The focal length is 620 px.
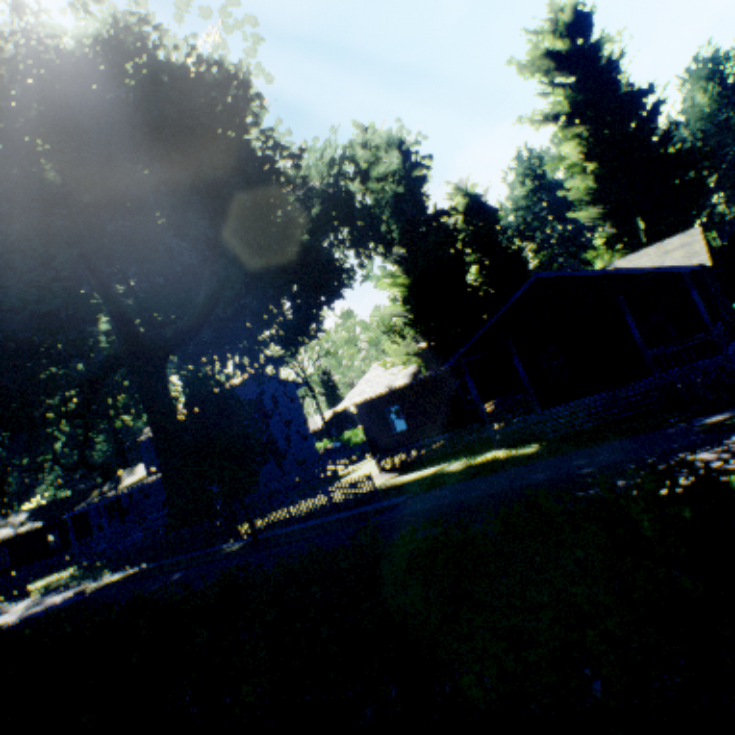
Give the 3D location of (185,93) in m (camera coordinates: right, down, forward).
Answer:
(-7.90, -11.87, 24.97)

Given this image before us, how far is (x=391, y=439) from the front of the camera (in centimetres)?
3816

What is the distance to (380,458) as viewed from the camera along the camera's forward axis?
128 ft

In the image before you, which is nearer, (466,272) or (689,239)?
(689,239)

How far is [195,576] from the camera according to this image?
81.2 feet

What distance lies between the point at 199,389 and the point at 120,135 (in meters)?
11.9

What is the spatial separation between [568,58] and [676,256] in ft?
59.6

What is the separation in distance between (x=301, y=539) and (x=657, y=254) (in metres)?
22.7

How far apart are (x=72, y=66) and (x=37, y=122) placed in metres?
3.60

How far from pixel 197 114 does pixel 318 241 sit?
11784 millimetres

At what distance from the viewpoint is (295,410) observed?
5482 centimetres

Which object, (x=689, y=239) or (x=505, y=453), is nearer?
(x=505, y=453)

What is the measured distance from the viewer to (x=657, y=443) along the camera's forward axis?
18171mm

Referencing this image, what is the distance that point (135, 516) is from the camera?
54.0 m

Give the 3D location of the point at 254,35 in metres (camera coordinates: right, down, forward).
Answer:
(-6.33, -18.57, 32.20)

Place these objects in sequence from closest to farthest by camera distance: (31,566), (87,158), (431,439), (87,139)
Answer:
(87,158) → (87,139) → (431,439) → (31,566)

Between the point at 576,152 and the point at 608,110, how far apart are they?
3.46 m

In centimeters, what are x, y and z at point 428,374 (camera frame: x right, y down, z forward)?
(324, 24, 3482)

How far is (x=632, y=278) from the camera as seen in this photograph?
83.2 ft

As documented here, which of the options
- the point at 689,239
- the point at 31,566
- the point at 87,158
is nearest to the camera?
the point at 87,158

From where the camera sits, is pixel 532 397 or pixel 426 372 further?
pixel 426 372

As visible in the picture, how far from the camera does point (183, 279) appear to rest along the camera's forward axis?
1426 inches

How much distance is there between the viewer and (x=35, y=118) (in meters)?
25.3
